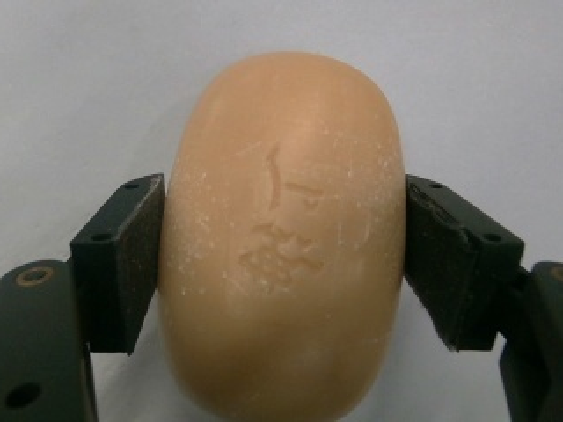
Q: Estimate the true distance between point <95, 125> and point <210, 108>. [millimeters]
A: Close to 48 mm.
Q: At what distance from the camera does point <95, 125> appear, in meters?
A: 0.119 m from the camera.
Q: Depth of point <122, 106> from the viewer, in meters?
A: Roughly 0.120 m from the viewpoint.
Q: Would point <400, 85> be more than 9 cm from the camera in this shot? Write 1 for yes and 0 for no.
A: 1
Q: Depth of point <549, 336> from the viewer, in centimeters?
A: About 6.2 cm from the camera.
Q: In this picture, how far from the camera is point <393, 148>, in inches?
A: Estimated at 3.9 in.
